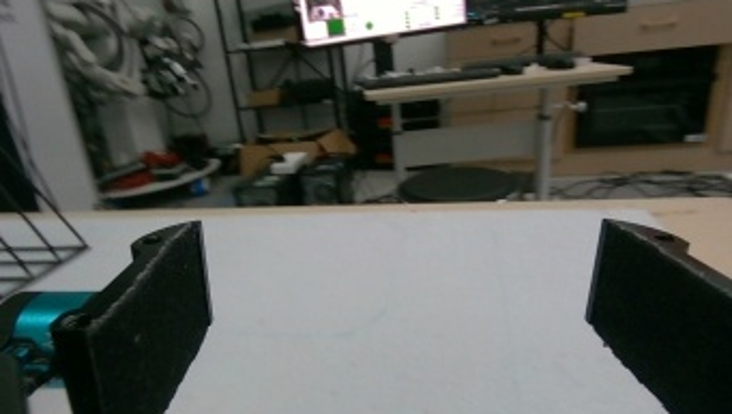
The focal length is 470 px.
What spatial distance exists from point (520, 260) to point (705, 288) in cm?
26.8

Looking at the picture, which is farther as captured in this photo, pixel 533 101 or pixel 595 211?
pixel 533 101

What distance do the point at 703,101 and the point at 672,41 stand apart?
1.166 ft

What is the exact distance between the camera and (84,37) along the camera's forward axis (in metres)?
2.630

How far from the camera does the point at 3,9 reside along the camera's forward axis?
1.912m

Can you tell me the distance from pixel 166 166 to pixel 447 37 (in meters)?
1.819

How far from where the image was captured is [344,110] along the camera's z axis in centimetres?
310.8

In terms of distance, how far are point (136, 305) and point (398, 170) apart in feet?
6.160

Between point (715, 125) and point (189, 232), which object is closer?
point (189, 232)

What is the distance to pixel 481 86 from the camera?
143.0 centimetres

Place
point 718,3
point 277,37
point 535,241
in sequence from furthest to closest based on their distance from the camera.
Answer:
1. point 277,37
2. point 718,3
3. point 535,241

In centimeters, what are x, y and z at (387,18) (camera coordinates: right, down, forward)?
(7.5, -67.7, 170.5)

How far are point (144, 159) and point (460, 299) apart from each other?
2.929 meters

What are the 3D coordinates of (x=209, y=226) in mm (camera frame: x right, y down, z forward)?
(-156, 20, 460)

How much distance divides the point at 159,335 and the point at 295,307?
9.11 inches

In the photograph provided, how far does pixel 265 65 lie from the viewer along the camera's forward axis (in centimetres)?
339.9

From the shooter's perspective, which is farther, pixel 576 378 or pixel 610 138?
pixel 610 138

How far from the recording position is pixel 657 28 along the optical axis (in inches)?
87.10

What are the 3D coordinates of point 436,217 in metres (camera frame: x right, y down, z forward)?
(0.064, 0.010, 0.427)

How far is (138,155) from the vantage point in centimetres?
290.7

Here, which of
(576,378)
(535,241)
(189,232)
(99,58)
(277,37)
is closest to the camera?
(189,232)

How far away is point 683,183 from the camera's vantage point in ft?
7.475

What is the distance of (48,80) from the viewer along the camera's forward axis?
6.869 ft
